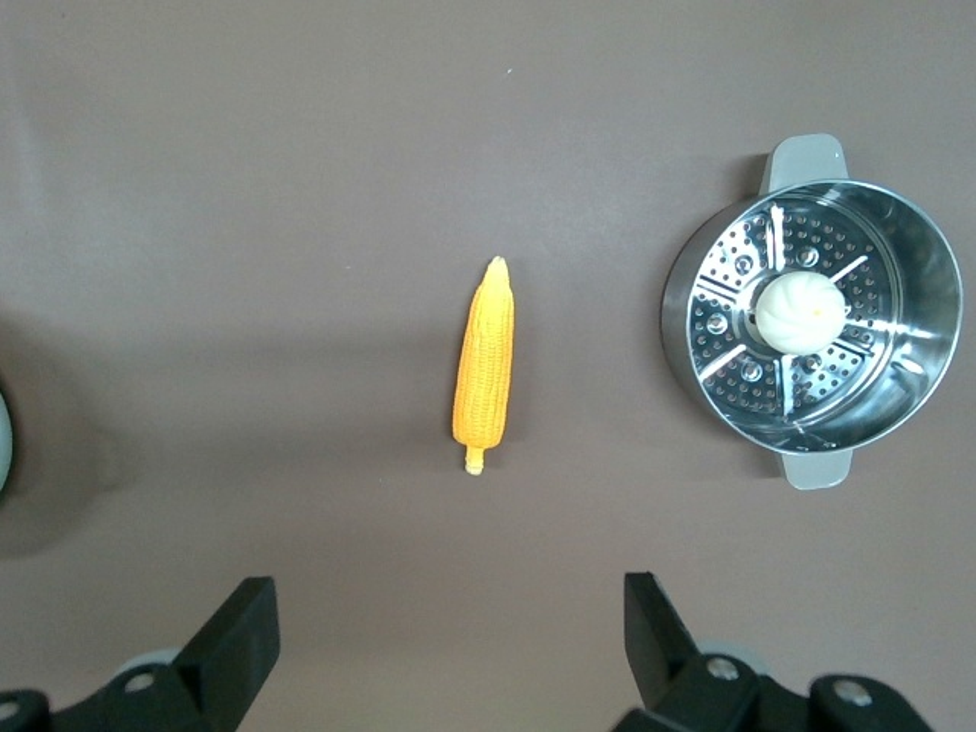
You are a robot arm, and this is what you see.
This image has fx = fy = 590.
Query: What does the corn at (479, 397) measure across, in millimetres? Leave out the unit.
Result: 46
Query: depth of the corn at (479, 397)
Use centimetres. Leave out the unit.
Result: 55.8
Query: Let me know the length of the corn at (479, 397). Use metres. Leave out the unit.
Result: 0.215
